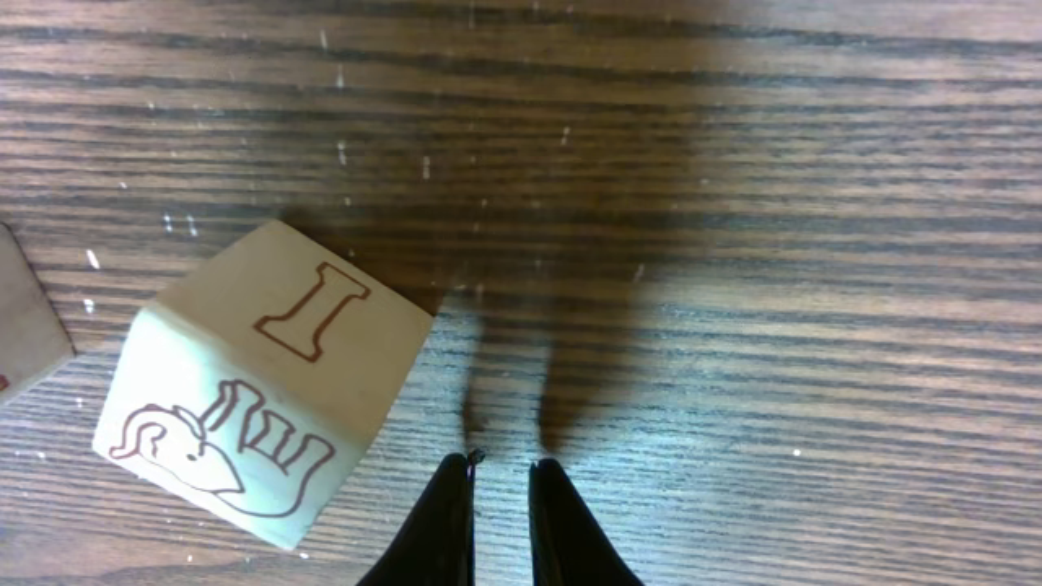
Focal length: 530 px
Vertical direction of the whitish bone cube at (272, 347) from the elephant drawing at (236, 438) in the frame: up
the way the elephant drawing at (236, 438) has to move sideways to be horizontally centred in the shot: right.
